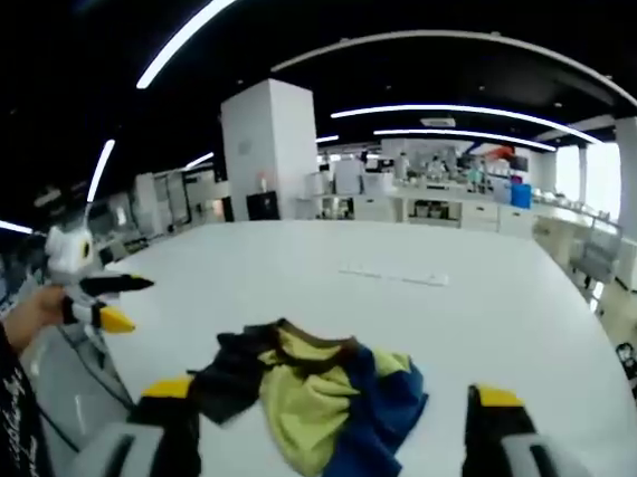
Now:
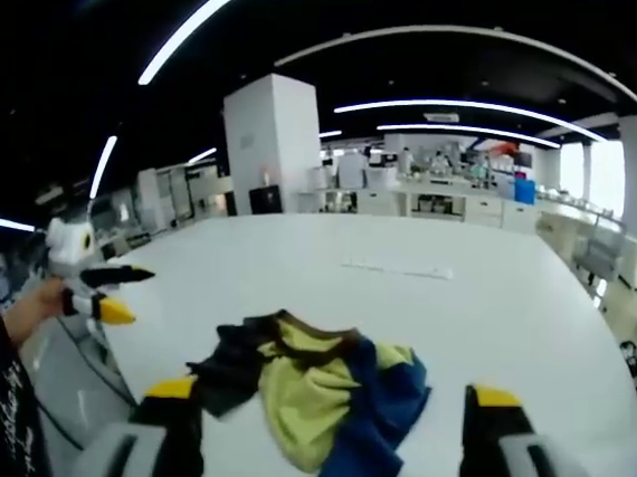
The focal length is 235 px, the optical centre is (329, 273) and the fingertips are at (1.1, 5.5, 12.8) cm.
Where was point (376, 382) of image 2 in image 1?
[375, 389]
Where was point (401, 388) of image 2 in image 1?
[399, 395]
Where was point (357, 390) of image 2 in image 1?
[356, 397]
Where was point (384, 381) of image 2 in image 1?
[383, 388]
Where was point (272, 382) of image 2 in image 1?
[272, 390]
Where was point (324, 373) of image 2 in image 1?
[324, 381]
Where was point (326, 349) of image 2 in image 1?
[326, 357]
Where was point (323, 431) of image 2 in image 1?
[324, 437]
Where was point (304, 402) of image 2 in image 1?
[305, 409]
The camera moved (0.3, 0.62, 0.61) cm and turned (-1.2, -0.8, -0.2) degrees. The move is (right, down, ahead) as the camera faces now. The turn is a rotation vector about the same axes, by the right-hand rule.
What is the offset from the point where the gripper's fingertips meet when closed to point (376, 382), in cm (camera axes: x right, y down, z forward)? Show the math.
Match in image 1: (375, 389)
Lens distortion: too large to triangulate
Depth by eye ≈ 25.3 cm
Right of the camera ≈ 5.6 cm
Down from the camera ≈ 12.8 cm
From the fingertips = (right, down, depth) − fingertips = (5.6, 12.8, 25.3) − (1.1, 5.5, 12.8) = (4.5, 7.3, 12.5) cm
Between the fingers? no
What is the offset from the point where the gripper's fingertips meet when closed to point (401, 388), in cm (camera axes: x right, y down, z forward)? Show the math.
Match in image 1: (399, 395)
Lens distortion: too large to triangulate
Depth by eye ≈ 24.0 cm
Right of the camera ≈ 8.3 cm
Down from the camera ≈ 13.2 cm
From the fingertips = (right, down, depth) − fingertips = (8.3, 13.2, 24.0) − (1.1, 5.5, 12.8) = (7.2, 7.7, 11.2) cm
Between the fingers? no
